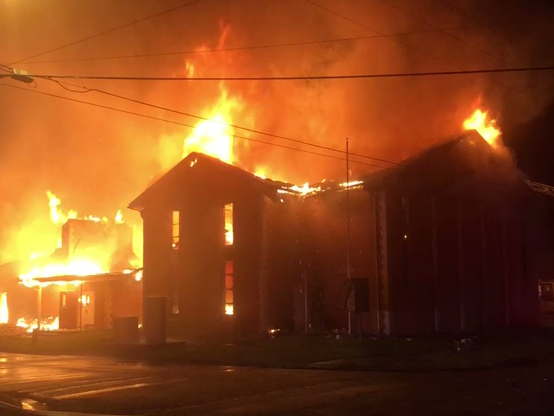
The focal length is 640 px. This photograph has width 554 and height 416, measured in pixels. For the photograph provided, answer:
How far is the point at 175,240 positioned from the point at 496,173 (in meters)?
15.4

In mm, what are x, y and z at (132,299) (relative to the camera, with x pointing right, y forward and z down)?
(-7888, 34993, 5013)

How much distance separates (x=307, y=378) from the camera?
47.2 feet

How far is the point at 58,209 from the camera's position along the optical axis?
52.2 meters

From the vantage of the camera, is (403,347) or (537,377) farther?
(403,347)

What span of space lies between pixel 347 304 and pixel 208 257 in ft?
24.6

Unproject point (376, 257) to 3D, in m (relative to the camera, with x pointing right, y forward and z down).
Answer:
(3.92, 25.19, 1.93)

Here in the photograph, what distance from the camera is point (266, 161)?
41.1 metres

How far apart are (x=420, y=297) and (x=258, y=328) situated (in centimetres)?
687

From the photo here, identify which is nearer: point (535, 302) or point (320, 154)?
point (535, 302)

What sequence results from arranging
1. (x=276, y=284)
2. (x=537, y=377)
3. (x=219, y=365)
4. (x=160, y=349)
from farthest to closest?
(x=276, y=284), (x=160, y=349), (x=219, y=365), (x=537, y=377)

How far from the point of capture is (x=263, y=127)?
138 feet

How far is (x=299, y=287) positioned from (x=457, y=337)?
6.84 metres

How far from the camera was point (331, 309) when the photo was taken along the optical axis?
27.2 metres

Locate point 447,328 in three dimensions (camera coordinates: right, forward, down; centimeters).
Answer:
(712, 2667, 501)

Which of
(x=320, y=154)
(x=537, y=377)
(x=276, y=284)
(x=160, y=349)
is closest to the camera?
(x=537, y=377)

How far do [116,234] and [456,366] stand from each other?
110 ft

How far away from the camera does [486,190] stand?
2928 cm

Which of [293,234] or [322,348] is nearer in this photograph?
[322,348]

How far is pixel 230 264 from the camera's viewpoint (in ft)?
94.5

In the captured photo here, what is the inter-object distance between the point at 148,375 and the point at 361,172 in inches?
903

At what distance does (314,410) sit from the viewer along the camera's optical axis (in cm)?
1013

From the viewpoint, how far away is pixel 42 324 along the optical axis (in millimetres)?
37789
